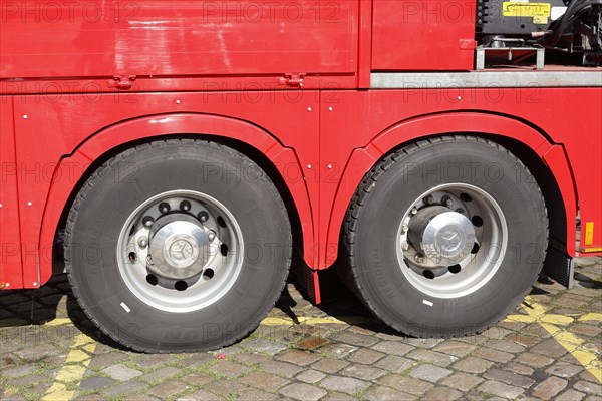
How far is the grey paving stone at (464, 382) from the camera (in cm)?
458.2
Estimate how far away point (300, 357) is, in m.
4.895
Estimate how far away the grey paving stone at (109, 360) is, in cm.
484.4
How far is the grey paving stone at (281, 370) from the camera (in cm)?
473.8
